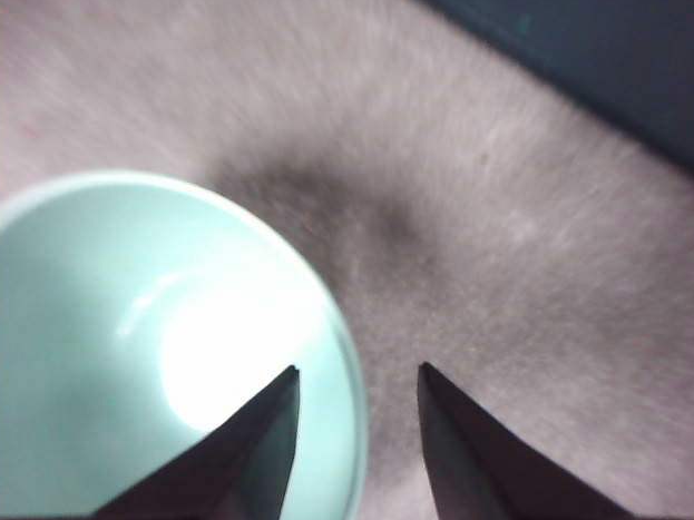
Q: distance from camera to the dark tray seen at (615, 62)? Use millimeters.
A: Approximately 145 millimeters
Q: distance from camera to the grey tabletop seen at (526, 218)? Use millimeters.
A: Approximately 155 millimeters
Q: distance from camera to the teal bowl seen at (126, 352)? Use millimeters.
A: Approximately 167 millimeters
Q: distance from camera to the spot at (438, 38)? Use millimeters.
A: Approximately 158 millimeters
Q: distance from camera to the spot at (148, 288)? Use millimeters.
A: Approximately 165 millimeters
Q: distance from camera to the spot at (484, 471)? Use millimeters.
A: Approximately 76 millimeters
